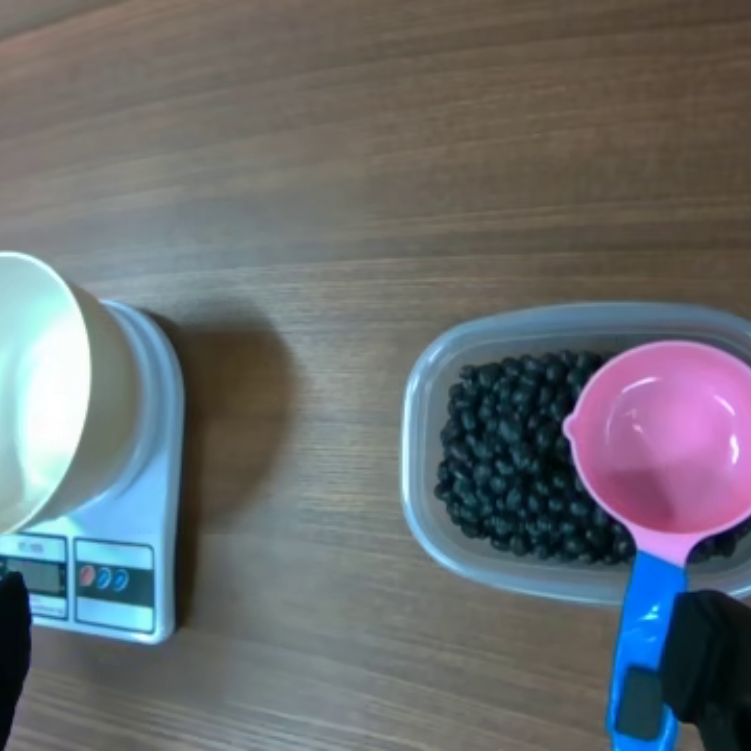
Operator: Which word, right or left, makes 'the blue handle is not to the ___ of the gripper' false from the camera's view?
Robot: Right
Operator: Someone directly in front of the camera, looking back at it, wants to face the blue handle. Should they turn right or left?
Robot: Left
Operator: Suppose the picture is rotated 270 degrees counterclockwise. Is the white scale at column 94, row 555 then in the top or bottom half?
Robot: Top
